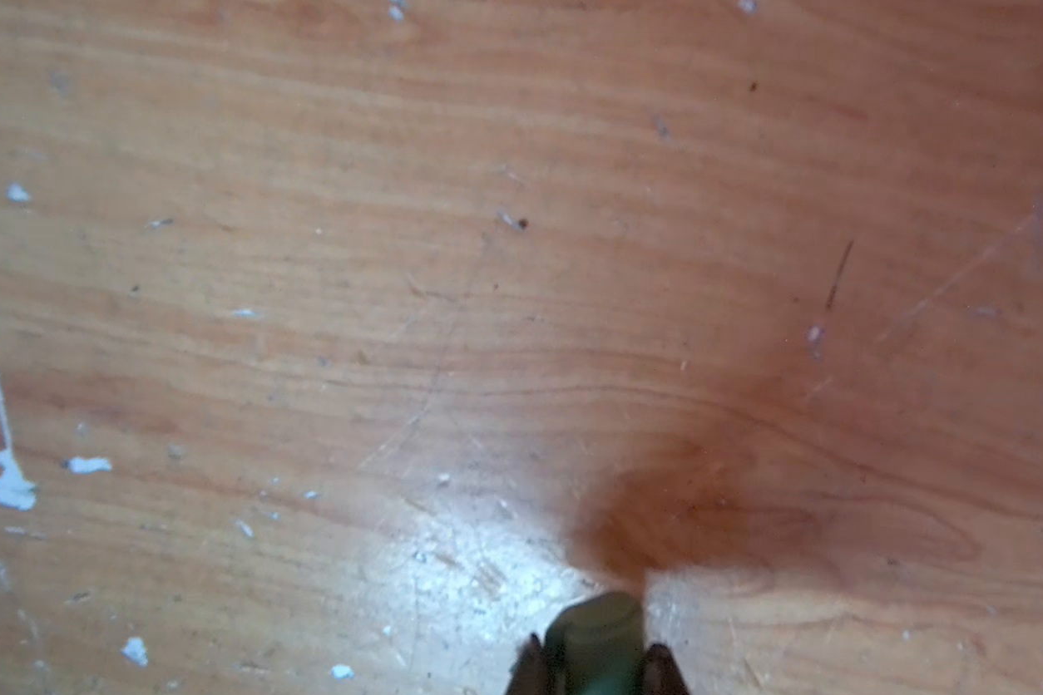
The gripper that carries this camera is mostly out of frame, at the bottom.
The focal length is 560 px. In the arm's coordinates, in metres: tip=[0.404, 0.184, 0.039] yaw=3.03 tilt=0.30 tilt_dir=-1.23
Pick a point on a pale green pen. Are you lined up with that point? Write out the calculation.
Pale green pen: at (594, 648)
Going straight down, the gripper lands at: (589, 676)
Offset right in the picture ≈ 0.001 m
Offset up in the picture ≈ 0.008 m
Picture right, in the arm's axes = (cos(yaw), sin(yaw)) = (cos(3.03), sin(3.03)) = (-0.994, 0.111)
Picture up, in the arm's axes = (-sin(yaw), cos(yaw)) = (-0.111, -0.994)
Move = offset right × picture right + offset up × picture up = 0.001 × (-0.994, 0.111) + 0.008 × (-0.111, -0.994) = (-0.002, -0.008) m
Goal = tip + move = (0.404, 0.184) + (-0.002, -0.008) = (0.402, 0.176) m
Distance to move = √((-0.002)² + (-0.008)²) = 0.008 m
Lined up (within 0.02 m)? 0.008 < 0.02, so yes
